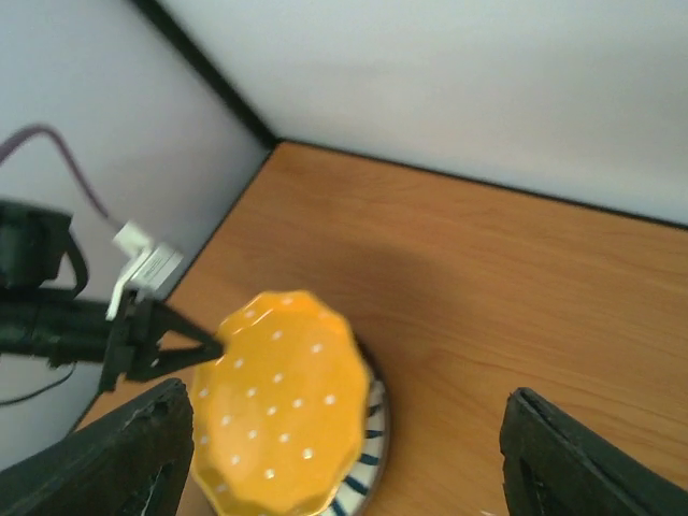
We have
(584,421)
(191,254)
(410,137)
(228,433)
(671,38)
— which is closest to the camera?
(671,38)

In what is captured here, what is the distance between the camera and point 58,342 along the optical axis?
0.34 m

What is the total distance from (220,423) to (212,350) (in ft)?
0.22

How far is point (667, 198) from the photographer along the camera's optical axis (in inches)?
13.73

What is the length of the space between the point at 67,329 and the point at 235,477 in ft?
0.63

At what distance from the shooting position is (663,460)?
29.2 cm

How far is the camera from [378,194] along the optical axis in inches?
21.57

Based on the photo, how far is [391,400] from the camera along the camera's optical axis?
40.7 centimetres

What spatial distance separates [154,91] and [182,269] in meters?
0.29

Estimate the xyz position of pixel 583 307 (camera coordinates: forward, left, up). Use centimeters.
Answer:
(36.4, -20.9, -4.5)

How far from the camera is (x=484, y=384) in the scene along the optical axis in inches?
14.72

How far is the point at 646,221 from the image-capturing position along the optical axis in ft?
1.22

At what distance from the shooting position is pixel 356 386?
1.115ft

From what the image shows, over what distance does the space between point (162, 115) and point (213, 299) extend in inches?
11.43

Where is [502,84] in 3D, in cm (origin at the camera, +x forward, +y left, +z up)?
(34.3, -13.1, 14.1)

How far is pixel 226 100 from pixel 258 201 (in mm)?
175

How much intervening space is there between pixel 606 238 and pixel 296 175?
16.88 inches

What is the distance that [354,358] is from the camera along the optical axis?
346mm

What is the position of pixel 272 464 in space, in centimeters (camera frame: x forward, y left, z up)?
(35.7, 6.1, -17.8)

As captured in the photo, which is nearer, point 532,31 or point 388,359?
point 532,31

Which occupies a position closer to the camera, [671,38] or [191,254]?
[671,38]

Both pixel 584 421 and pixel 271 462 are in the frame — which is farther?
pixel 271 462

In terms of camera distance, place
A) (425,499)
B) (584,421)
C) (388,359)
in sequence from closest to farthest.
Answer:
(584,421) → (425,499) → (388,359)
